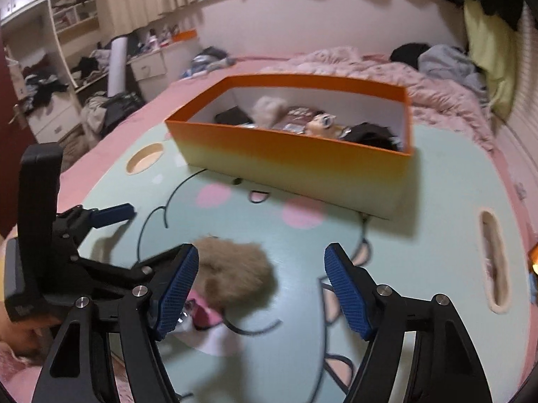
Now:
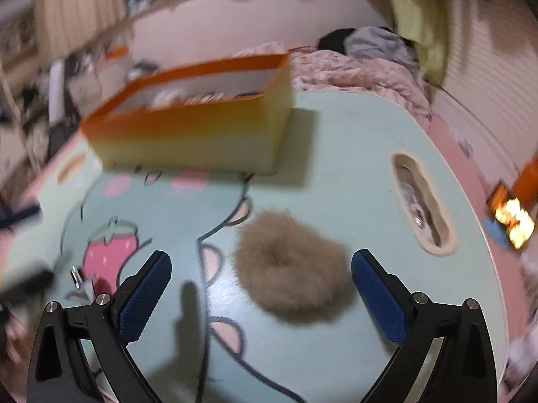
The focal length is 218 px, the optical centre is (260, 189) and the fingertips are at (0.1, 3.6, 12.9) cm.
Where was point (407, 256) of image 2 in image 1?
[477, 310]
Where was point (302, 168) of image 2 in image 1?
[412, 216]
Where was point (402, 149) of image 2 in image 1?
[487, 207]
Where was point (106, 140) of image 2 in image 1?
[197, 144]
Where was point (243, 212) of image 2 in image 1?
[364, 256]
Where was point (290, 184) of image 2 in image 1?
[404, 233]
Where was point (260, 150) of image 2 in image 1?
[387, 198]
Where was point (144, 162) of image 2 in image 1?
[244, 177]
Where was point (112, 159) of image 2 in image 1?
[202, 164]
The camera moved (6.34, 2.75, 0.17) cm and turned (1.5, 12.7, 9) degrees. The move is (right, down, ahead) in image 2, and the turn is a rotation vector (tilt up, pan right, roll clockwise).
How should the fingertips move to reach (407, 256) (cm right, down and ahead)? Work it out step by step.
In image 1: (477, 310)
Lens distortion: too large to triangulate
Depth ~ 11.0 cm
Right of the camera ~ 9.3 cm
Down from the camera ~ 4.2 cm
From the fingertips = (right, down, depth) - fingertips = (9.3, 4.2, 11.0) - (0.1, 3.6, 12.9) = (9.2, 0.6, -1.9) cm
Is that point where the fingertips would close? no
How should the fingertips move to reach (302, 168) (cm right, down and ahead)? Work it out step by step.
In image 1: (412, 216)
Lens distortion: too large to triangulate
Depth ~ 17.8 cm
Right of the camera = (x - centre x) * depth / focal length = (302 - 260) * 17.8 / 218 = 3.4 cm
Down from the camera = (y - centre y) * depth / focal length = (168 - 189) * 17.8 / 218 = -1.7 cm
From the fingertips = (right, down, depth) - fingertips = (3.4, -1.7, 17.8) - (0.1, 3.6, 12.9) = (3.3, -5.3, 4.9) cm
Is that point where the fingertips would close? no
